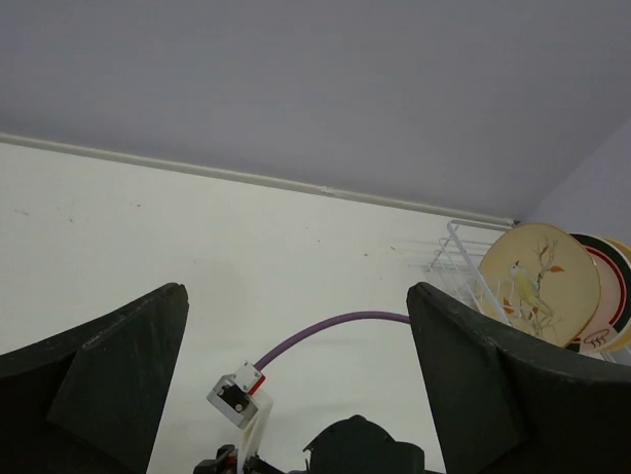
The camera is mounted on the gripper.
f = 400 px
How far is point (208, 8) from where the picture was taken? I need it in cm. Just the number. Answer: 52.9
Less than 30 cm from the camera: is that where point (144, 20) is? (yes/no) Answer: No.
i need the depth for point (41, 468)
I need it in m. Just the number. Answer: 0.072
